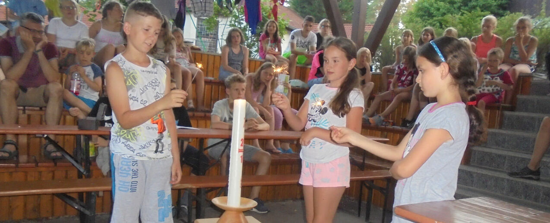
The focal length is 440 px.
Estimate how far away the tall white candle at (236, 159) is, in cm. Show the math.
Edge pixels: (239, 99), (233, 207)
True span ≈ 25.6 cm
Span in pixels = √((239 − 233)² + (207 − 99)²) = 108 px
Distance from the camera = focal length × true span / span in pixels = 440 × 25.6 / 108 = 104.3 cm
